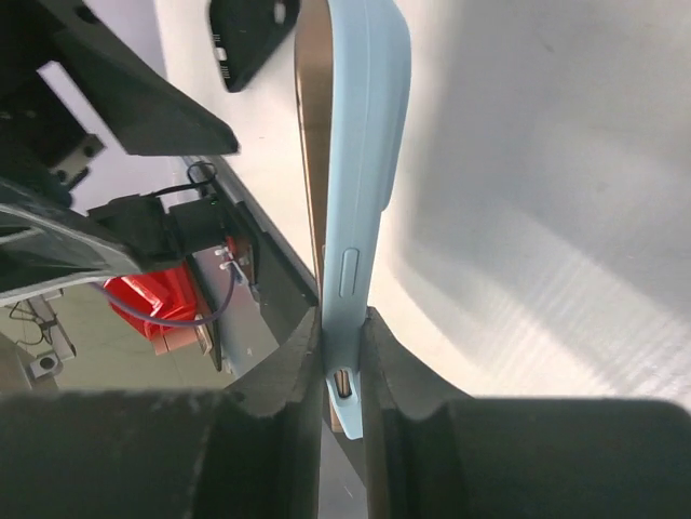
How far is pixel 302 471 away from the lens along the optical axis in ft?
0.223

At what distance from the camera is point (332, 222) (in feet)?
0.321

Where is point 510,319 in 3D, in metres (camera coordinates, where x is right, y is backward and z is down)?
(0.072, -0.186, 0.024)

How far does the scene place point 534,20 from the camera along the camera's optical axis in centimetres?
13.7

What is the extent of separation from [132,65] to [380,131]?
0.488ft

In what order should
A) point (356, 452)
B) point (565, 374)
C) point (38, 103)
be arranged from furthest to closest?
point (356, 452)
point (38, 103)
point (565, 374)

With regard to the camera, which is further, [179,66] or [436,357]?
[179,66]

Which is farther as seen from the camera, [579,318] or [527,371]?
[527,371]

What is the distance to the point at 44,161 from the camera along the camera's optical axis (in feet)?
0.628

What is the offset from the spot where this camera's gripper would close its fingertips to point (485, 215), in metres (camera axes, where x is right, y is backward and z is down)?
(0.061, -0.031, -0.039)

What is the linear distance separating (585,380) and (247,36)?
1.056ft

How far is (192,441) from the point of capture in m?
0.032

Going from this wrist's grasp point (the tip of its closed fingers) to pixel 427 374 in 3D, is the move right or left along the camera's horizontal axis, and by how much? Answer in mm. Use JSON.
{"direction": "right", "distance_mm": 18}

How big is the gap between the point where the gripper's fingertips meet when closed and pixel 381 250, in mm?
117

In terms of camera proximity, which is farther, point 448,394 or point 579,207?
point 579,207

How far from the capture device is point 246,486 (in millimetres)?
46

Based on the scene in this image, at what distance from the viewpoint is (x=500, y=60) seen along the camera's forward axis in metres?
0.152

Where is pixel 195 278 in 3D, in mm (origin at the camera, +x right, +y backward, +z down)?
(-314, -875, 27)

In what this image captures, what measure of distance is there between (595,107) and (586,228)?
0.039 meters

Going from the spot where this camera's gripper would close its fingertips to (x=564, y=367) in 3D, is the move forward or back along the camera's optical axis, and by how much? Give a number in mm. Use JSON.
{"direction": "forward", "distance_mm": 20}

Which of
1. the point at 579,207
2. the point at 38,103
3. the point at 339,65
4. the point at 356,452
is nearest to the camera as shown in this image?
the point at 339,65

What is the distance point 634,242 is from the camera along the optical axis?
13.2 centimetres

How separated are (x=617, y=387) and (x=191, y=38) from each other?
0.510m

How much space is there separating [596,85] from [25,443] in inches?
6.06

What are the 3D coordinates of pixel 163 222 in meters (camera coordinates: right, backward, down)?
(-0.210, -0.480, -0.049)

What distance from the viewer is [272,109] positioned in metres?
0.335

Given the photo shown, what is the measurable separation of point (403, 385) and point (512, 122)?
0.118m
